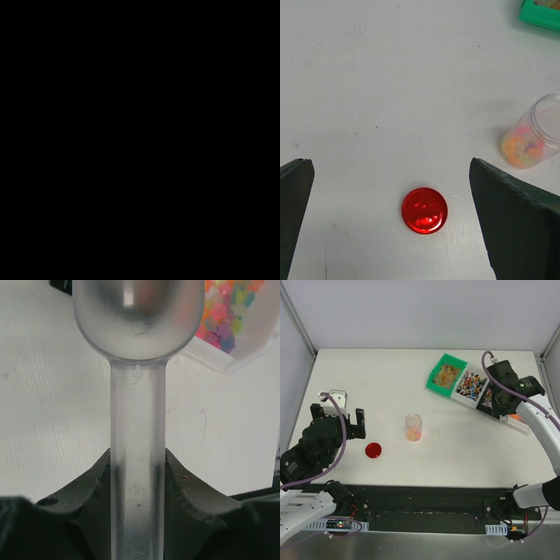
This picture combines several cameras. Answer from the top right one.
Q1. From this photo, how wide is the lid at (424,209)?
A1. The lid at (424,209): about 6.5 centimetres.

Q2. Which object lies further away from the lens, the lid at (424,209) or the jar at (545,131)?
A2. It's the lid.

